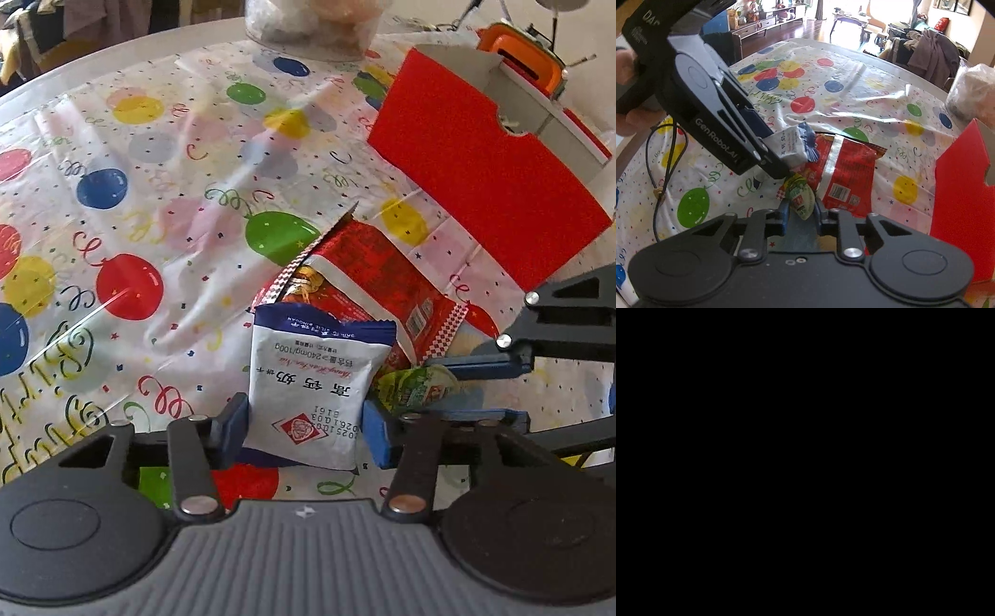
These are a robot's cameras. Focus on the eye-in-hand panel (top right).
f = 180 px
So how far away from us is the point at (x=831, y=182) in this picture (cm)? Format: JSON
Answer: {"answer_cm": 16.9}
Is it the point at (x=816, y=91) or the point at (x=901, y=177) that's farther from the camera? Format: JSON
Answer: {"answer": "point at (x=816, y=91)"}
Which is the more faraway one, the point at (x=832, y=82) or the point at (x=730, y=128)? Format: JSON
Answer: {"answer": "point at (x=832, y=82)"}
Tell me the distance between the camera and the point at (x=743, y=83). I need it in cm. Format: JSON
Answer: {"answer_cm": 30.7}
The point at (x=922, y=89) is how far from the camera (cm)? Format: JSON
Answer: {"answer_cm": 36.7}
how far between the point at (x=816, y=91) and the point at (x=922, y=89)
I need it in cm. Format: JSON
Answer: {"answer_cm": 31.4}
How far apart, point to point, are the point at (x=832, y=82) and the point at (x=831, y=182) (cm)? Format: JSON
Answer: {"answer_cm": 23.7}
